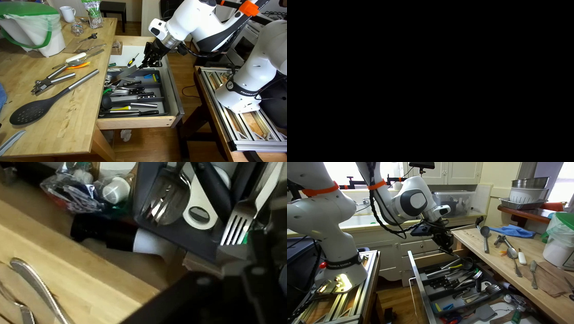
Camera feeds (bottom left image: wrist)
Prompt: What's the camera depth reading for the fork at pixel (237, 222) (millimeters)?
Response: 430

Prompt: Please determine how far apart pixel (86, 290) and the fork at pixel (237, 222) are. Report lengths in millimeters.
Response: 182

Prompt: Distance from camera to pixel (284, 195): does it exceed 200 millimeters? Yes or no?
Response: No.

Prompt: Which is the far one, pixel (256, 277) or pixel (21, 287)?
Response: pixel (21, 287)

Prompt: closer one? pixel (224, 292) / pixel (74, 276)
Response: pixel (224, 292)

Prompt: How far is pixel (158, 315) from where the picture was taken (millimeters)?
Response: 105

